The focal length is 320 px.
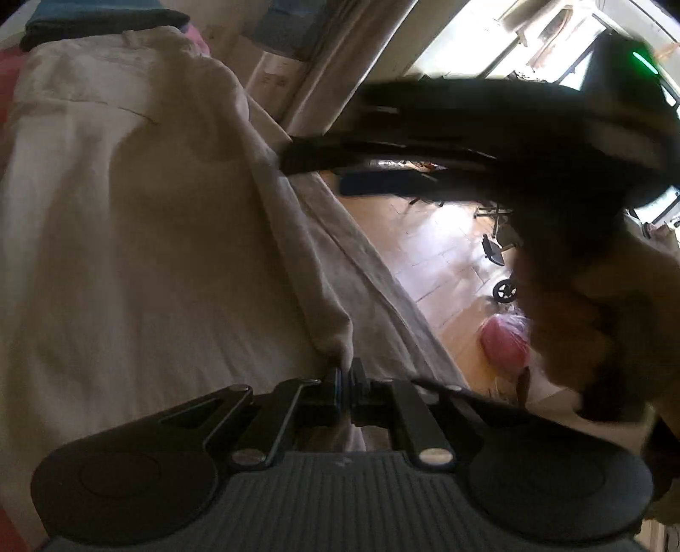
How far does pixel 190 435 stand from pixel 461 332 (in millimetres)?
1286

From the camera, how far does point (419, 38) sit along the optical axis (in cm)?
115.6

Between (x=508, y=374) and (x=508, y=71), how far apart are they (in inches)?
83.05

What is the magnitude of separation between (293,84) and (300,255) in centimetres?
141.2

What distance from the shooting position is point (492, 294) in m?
1.595

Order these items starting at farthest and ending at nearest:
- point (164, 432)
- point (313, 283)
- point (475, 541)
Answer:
1. point (313, 283)
2. point (164, 432)
3. point (475, 541)

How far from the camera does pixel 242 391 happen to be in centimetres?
9.1

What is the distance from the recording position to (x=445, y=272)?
1460mm

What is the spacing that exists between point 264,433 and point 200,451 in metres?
0.017

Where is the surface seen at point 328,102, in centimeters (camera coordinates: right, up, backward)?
(-8.6, 85.1, -123.6)

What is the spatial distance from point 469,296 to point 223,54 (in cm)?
166.7

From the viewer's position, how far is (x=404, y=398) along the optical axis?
90 millimetres

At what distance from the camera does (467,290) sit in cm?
148.7

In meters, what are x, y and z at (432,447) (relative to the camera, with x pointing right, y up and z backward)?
(0.019, -0.035, -0.064)

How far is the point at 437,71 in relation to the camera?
1445 millimetres

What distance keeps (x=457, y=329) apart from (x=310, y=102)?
118.5 centimetres

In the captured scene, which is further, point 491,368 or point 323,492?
point 491,368

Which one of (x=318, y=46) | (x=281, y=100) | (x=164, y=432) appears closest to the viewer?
(x=164, y=432)

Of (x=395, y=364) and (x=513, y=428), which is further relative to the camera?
(x=395, y=364)

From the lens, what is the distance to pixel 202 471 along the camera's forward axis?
5.5 centimetres

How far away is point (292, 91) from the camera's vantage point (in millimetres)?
1243

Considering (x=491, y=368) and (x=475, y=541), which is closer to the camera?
(x=475, y=541)

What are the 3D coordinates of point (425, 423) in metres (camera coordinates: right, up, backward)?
(0.020, -0.034, -0.075)
